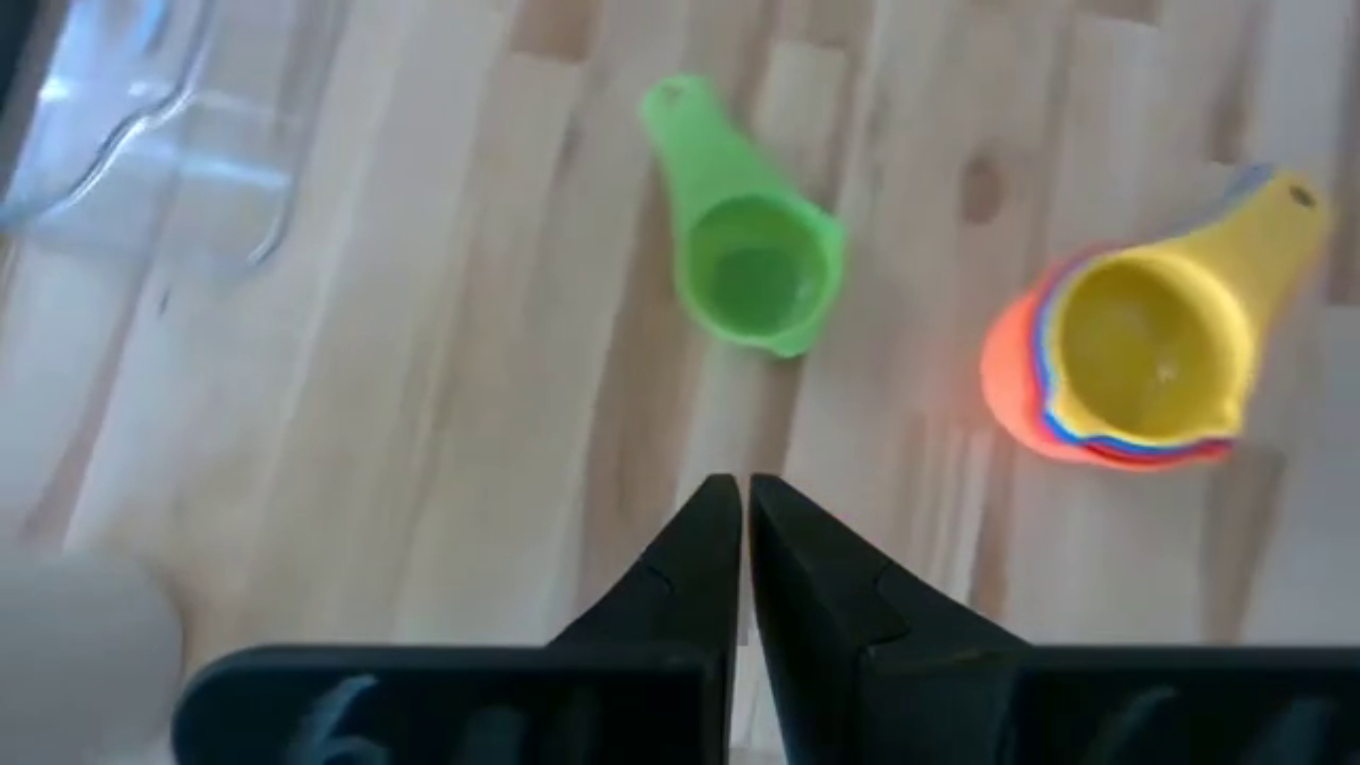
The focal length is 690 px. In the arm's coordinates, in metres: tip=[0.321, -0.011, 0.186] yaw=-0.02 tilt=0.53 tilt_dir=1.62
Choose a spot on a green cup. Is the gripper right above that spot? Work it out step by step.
Green cup: pixel (749, 256)
Going straight down, the gripper lands at: (729, 510)
Error right in the image ≈ 0.010 m
Error up in the image ≈ 0.112 m
Image right, in the arm's axes = (cos(yaw), sin(yaw)) = (cos(-0.02), sin(-0.02)) = (1.000, -0.020)
Image up, in the arm's axes = (-sin(yaw), cos(yaw)) = (0.020, 1.000)
Move = error right × image right + error up × image up = 0.010 × (1.000, -0.020) + 0.112 × (0.020, 1.000) = (0.012, 0.112) m
Goal = tip + move = (0.321, -0.011) + (0.012, 0.112) = (0.333, 0.101) m
Distance to move = √(0.012² + 0.112²) = 0.113 m
Lined up (within 0.02 m)? 0.113 ≥ 0.02, so no
